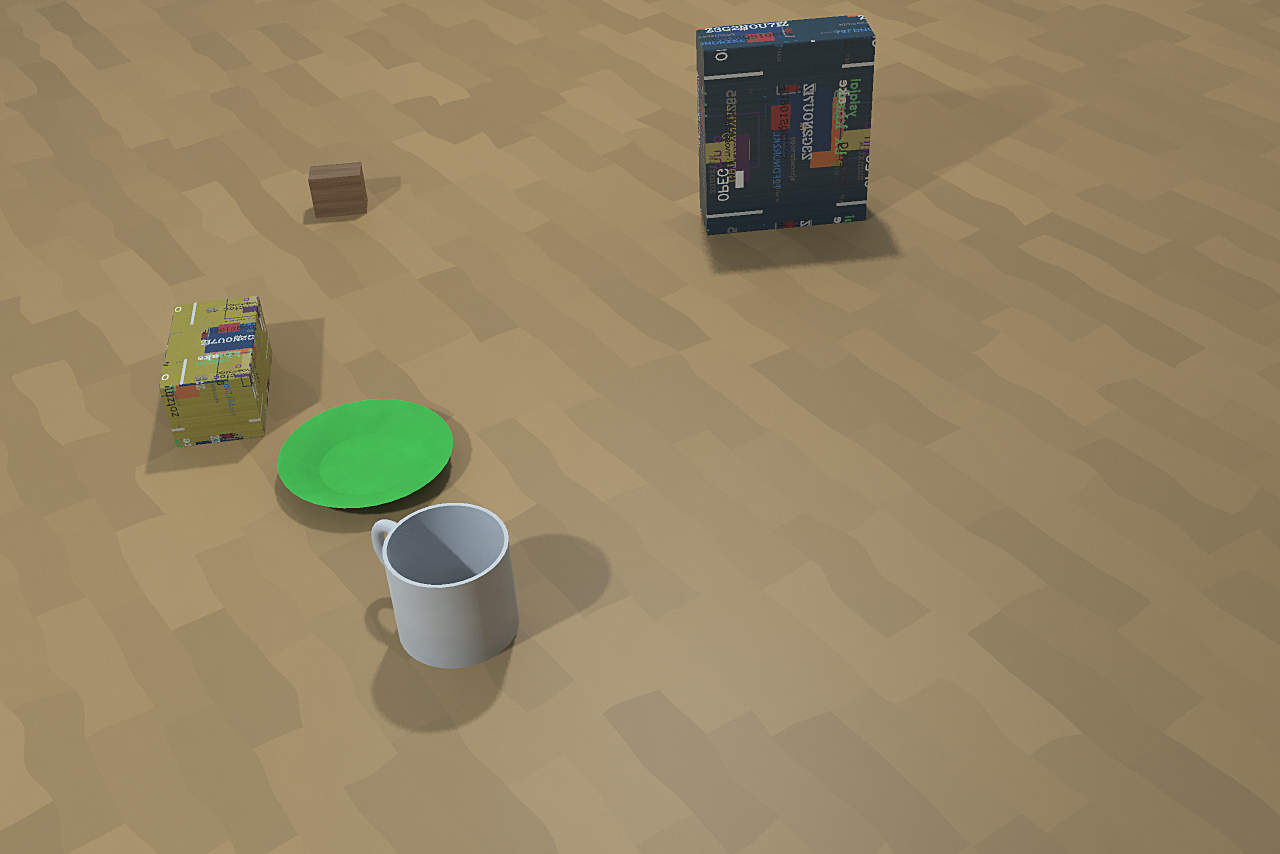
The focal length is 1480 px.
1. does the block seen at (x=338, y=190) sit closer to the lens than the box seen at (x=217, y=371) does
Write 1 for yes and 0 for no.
0
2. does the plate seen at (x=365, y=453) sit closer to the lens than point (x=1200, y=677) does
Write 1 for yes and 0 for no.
0
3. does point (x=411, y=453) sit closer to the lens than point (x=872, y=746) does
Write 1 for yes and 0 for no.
0
